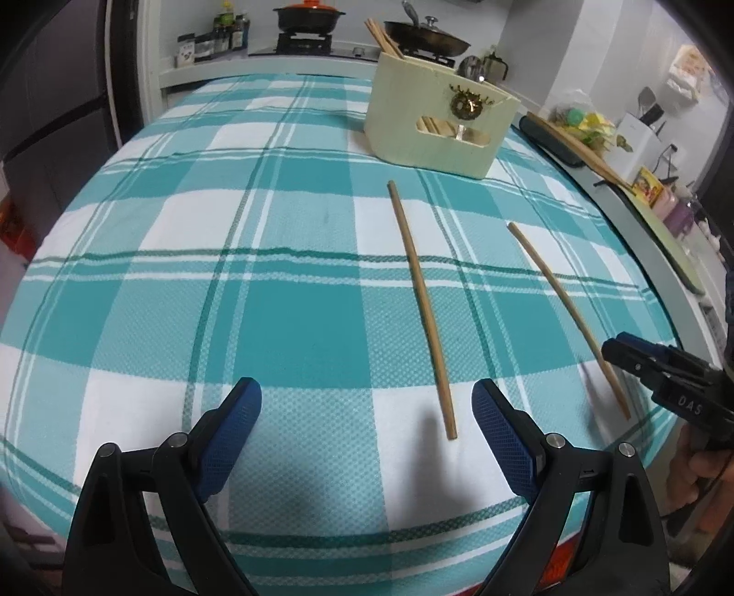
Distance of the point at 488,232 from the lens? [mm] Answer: 220 millimetres
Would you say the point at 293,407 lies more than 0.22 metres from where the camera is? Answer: no
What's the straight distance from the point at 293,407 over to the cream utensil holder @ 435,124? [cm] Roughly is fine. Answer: 27 centimetres
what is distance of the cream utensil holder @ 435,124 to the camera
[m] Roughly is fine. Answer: 0.23 metres
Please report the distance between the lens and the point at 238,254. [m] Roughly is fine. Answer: 0.16 metres
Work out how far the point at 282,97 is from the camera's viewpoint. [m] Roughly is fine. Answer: 0.36 metres
